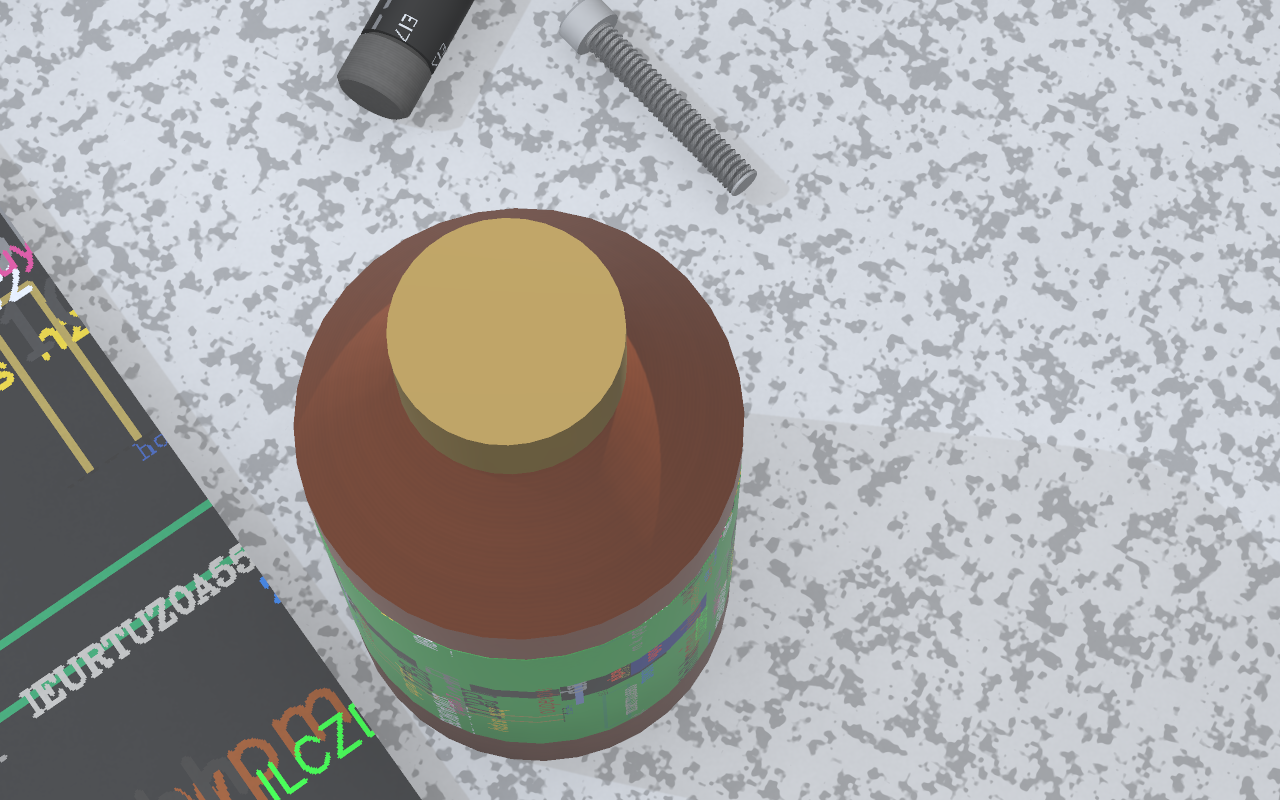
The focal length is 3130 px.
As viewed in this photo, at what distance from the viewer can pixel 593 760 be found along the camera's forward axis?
500mm

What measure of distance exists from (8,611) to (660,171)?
5.16 inches

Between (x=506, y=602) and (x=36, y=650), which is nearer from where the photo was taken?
(x=506, y=602)

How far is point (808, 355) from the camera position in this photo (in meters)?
0.521

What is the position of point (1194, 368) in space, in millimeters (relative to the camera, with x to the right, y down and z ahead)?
(92, -5, 520)

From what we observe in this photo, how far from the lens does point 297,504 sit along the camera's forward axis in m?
0.513

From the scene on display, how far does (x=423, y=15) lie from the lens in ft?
1.721

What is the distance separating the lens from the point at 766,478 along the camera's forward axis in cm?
51.4

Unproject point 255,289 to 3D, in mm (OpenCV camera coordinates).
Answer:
(-65, -19, 525)

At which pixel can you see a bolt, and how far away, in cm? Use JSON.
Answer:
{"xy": [653, 92], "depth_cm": 52.8}

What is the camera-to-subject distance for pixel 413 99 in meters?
0.525

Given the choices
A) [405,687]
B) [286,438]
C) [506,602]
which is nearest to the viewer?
[506,602]

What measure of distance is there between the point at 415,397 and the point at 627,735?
0.412ft

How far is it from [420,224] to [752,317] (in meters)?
0.058

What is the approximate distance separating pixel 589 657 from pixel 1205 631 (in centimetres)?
12.2

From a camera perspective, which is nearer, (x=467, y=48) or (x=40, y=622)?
(x=40, y=622)

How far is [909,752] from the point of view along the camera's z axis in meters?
0.501

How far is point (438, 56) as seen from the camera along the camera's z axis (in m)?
0.528
